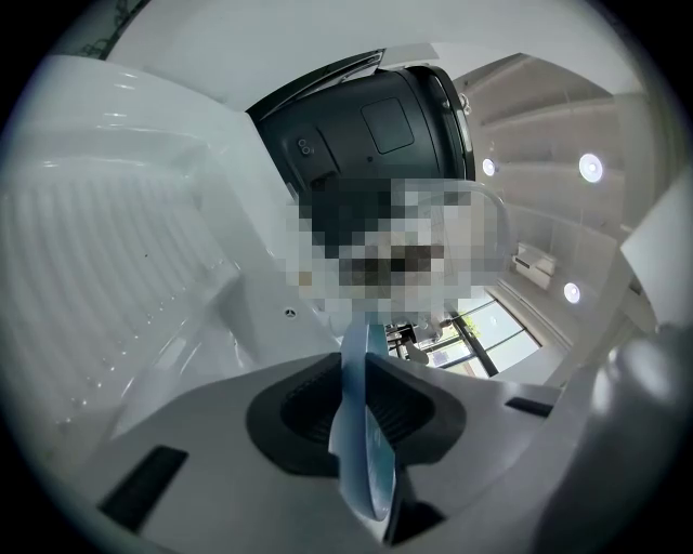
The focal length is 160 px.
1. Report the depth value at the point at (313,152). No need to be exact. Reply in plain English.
The point at (313,152) lies at roughly 41 cm from the camera.
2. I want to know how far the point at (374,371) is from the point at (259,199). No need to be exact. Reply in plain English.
The segment joining the point at (374,371) and the point at (259,199) has a length of 26 cm.
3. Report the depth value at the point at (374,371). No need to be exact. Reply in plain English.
The estimated depth of the point at (374,371) from the camera is 9 cm.
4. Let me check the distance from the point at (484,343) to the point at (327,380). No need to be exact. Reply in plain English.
Straight-line distance, the point at (484,343) to the point at (327,380): 568 cm.
